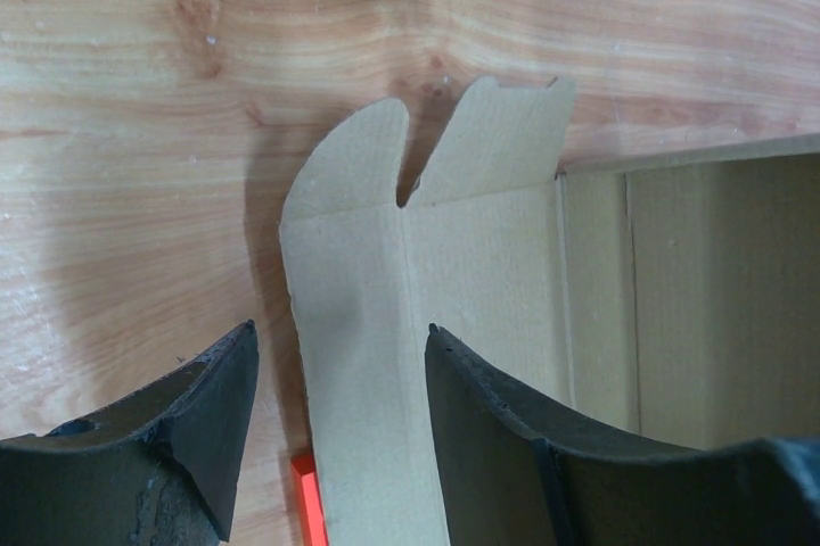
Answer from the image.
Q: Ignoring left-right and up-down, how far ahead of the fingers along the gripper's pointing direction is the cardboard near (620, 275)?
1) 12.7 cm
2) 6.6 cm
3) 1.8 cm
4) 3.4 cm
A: 2
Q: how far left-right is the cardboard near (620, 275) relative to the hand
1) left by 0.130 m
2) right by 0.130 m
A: 2
